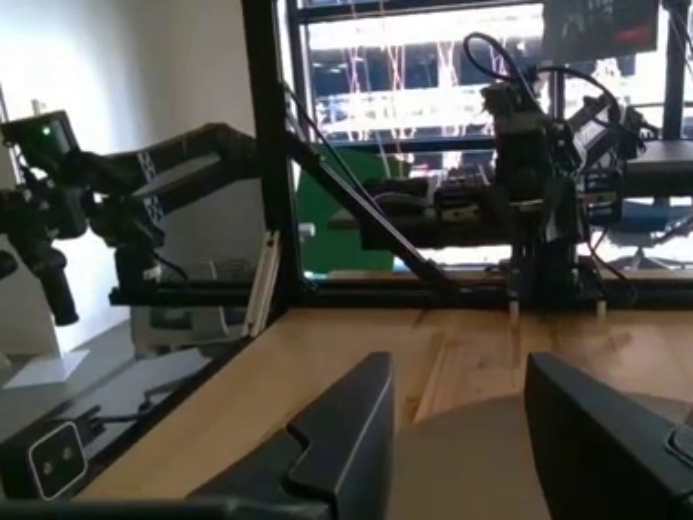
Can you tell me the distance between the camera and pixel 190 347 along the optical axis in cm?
203.1

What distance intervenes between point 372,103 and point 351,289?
2.857m

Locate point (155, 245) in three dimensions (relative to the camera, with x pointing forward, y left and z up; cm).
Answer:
(89.9, 27.3, 2.1)

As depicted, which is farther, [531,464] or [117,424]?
[117,424]

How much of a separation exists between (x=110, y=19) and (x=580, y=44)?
9.129 feet

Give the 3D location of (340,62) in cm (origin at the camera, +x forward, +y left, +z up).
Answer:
(353.4, 2.6, 115.9)

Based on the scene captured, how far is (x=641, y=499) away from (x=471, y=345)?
595 mm

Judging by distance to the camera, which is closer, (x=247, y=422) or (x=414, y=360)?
(x=247, y=422)

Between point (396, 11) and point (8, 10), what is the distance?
6.226 ft

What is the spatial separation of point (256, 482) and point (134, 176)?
878 millimetres

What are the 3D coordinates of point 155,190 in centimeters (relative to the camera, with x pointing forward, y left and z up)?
(90.0, 27.3, 10.0)

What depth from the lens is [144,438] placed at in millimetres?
516

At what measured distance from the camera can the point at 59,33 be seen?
299.2 centimetres

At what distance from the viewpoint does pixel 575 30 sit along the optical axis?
119.1cm

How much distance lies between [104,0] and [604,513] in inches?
142.92

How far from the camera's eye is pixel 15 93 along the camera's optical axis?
2818mm

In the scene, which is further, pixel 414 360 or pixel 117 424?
pixel 414 360

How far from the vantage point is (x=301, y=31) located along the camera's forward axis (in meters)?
3.549

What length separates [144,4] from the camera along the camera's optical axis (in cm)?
343.5

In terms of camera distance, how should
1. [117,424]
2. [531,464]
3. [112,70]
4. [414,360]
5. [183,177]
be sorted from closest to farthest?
[531,464], [117,424], [414,360], [183,177], [112,70]

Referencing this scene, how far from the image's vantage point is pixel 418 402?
52.8 centimetres

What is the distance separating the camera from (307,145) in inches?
30.64

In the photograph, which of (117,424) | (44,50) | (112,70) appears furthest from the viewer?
(112,70)
